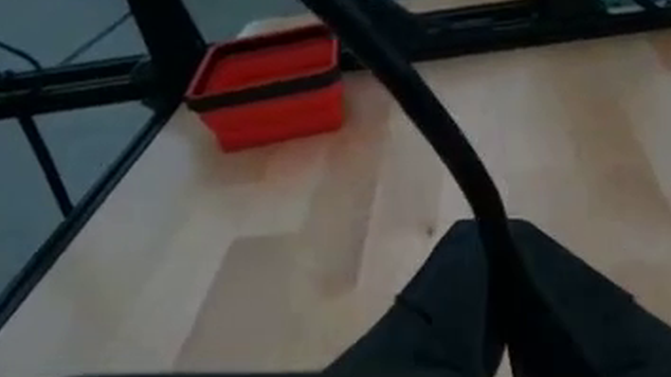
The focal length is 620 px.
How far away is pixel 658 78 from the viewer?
0.43 metres

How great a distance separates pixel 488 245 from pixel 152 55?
0.55 meters

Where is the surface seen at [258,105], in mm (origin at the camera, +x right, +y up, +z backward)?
(-55, 62, -466)

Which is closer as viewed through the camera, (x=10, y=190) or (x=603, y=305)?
(x=603, y=305)

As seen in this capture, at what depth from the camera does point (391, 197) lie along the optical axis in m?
0.39

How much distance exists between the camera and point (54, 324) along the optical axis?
376mm

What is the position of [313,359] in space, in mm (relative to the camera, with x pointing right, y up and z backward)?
(-9, -80, -303)

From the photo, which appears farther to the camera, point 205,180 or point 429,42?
point 429,42

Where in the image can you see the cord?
(393, 82)

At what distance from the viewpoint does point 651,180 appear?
338mm

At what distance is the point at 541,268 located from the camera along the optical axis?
81 mm

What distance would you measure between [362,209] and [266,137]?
12.9 centimetres

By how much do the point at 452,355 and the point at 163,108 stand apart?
0.57m

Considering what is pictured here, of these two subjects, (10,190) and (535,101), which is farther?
(10,190)

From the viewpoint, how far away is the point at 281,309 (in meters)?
0.34

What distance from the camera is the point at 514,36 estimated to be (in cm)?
52.3

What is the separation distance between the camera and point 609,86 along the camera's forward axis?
435mm

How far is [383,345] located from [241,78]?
0.49 m
